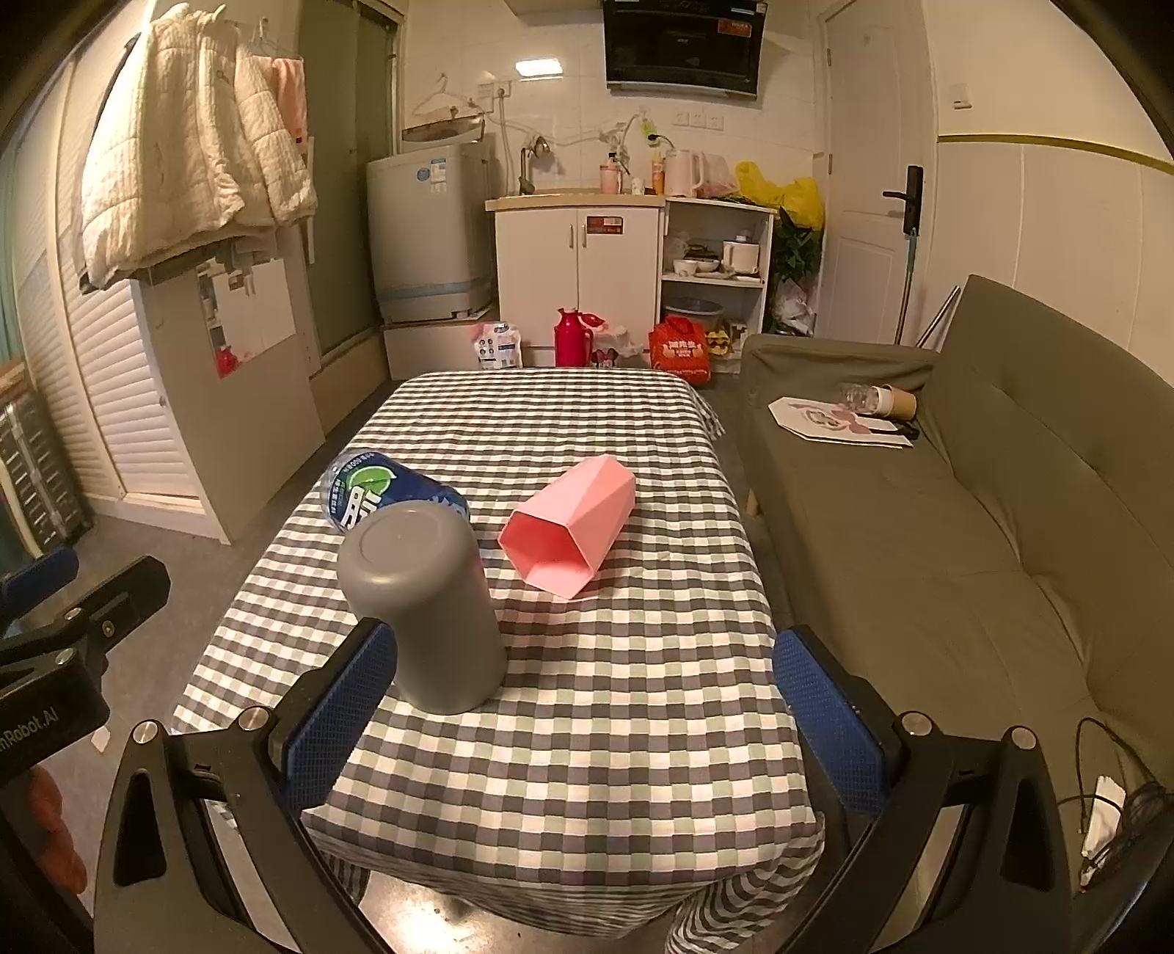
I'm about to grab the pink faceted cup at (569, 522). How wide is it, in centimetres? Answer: Around 5.9 centimetres.
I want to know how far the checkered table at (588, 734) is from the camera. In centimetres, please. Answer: Around 21.1 centimetres.
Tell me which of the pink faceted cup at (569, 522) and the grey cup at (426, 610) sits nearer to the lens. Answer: The grey cup.
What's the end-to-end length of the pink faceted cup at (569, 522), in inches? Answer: Around 4.2 inches.
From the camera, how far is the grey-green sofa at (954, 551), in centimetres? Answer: Around 58.2 centimetres.
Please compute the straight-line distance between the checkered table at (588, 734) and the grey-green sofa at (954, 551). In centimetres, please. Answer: Around 73.1 centimetres.
